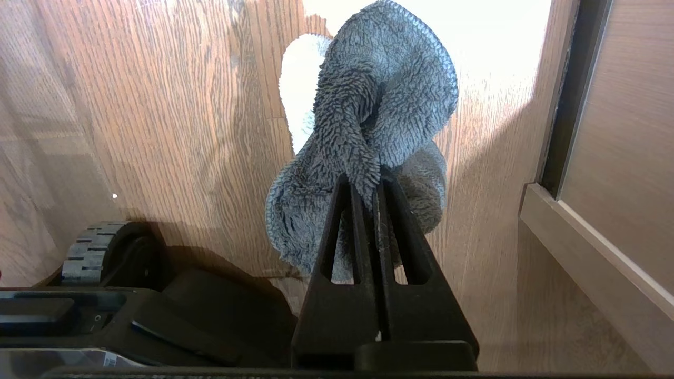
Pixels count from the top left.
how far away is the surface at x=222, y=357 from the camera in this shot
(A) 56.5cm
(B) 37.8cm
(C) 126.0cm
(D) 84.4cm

(B) 37.8cm

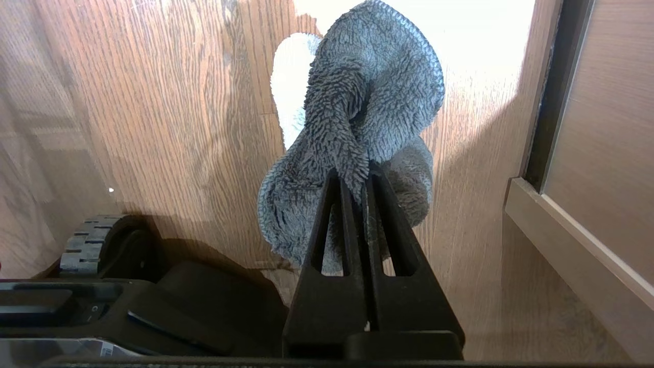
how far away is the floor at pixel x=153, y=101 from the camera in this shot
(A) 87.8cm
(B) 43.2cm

(B) 43.2cm

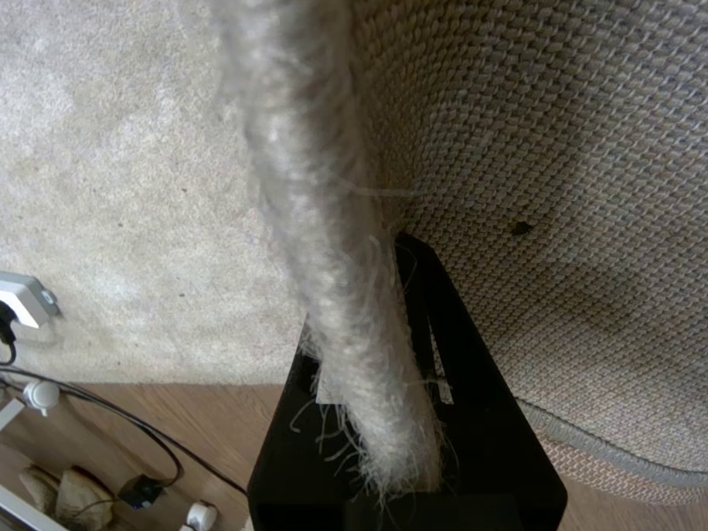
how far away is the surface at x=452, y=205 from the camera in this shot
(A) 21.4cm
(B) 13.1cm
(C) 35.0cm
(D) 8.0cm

(A) 21.4cm

